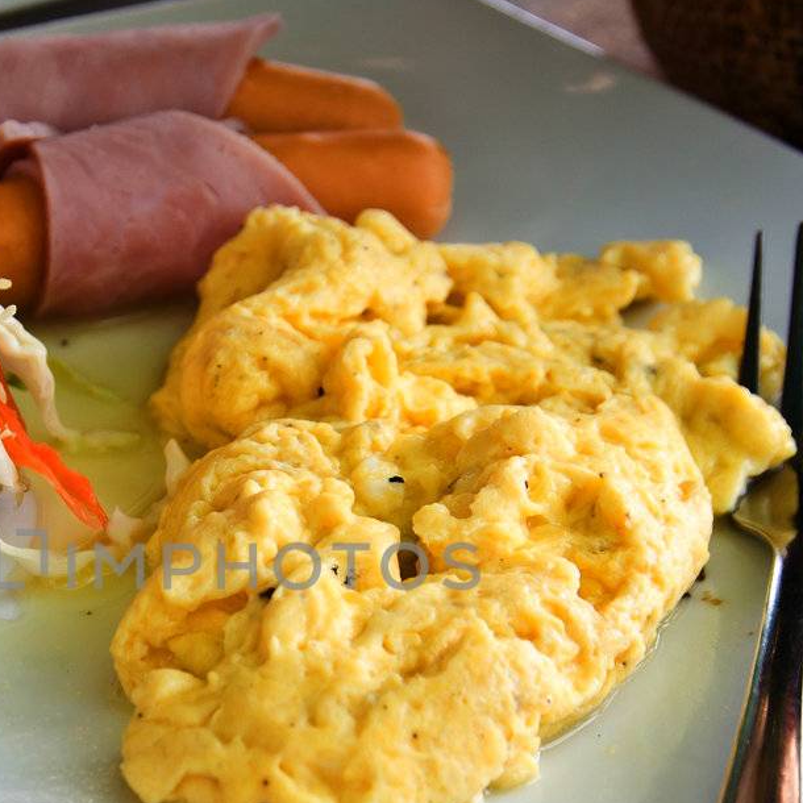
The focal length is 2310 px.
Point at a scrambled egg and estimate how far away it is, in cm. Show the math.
Position in the image: (417, 520)
Endpoints: (146, 798), (683, 248)
Apparent size = sqrt((683 - 146)^2 + (798 - 248)^2) = 769 px
Physical size ≈ 13.1 cm
Distance = focal length * physical size / apparent size = 2310 * 13.1 / 769 = 39.4 cm
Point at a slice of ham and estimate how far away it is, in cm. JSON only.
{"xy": [80, 82], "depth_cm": 48.5}
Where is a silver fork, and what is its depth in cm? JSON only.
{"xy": [768, 743], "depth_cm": 35.5}
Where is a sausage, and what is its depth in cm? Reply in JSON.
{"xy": [304, 153], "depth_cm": 48.7}
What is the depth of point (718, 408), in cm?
42.1
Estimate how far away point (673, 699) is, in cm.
38.1
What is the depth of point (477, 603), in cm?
37.3
